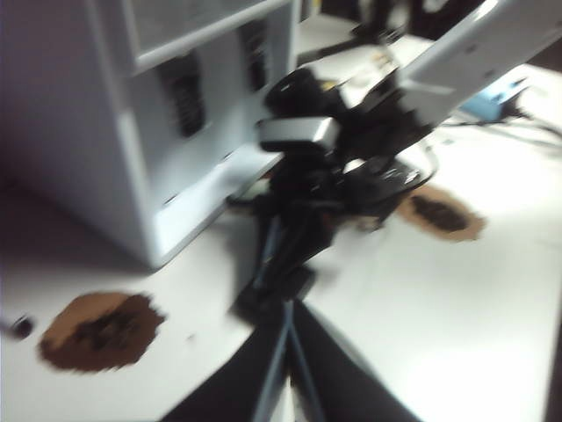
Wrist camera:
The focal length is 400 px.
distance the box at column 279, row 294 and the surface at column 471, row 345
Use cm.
~18.1 cm
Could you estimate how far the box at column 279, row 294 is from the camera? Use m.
~0.371 m
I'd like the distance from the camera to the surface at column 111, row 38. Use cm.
~24.8 cm
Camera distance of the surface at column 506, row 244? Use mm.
~457 mm
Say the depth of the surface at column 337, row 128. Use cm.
~35.0 cm
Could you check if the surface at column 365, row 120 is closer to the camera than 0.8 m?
yes
